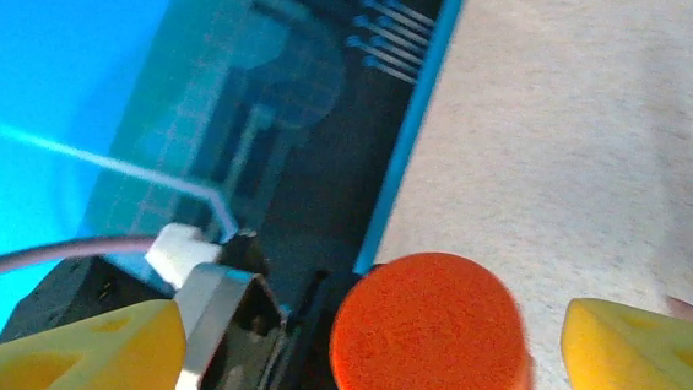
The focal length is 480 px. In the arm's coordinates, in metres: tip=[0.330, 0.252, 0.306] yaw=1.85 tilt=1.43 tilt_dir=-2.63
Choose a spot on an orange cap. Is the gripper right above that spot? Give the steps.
Orange cap: at (429, 358)
Where the gripper would land: (515, 366)
Error right in the image ~ -0.014 m
Error up in the image ~ 0.004 m
Image right, in the arm's axes = (cos(yaw), sin(yaw)) = (cos(1.85), sin(1.85)) = (-0.276, 0.961)
Image up, in the arm's axes = (-sin(yaw), cos(yaw)) = (-0.961, -0.276)
Move = error right * image right + error up * image up = -0.014 * (-0.276, 0.961) + 0.004 * (-0.961, -0.276) = (0.000, -0.015) m
Target = tip + move = (0.330, 0.252) + (0.000, -0.015) = (0.330, 0.237) m
Distance to move = sqrt(0.000**2 + (-0.015)**2) = 0.015 m
Lined up (within 0.02 m)? 0.015 < 0.02, so yes
